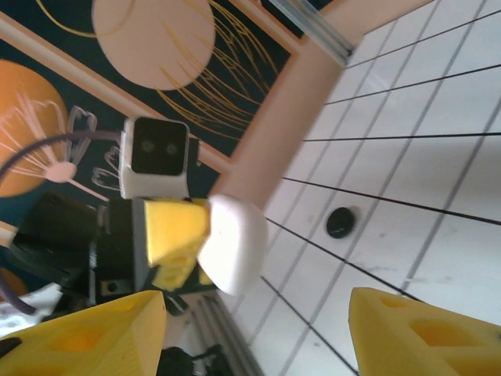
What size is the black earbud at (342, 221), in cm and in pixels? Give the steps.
Real size ≈ 4.7 cm
Edges: (329, 234), (352, 212)
Size in pixels = √((352 - 329)² + (234 - 212)²) = 32 px
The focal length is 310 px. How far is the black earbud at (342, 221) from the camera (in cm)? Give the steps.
Distance from the camera = focal length × real size / size in pixels = 310 × 4.7 / 32 = 45.5 cm
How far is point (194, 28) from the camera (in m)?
0.692
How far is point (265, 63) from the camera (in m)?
0.758
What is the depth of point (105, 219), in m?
0.203
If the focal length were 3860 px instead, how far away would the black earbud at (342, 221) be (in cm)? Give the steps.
Distance from the camera = focal length × real size / size in pixels = 3860 × 4.7 / 32 = 566.9 cm
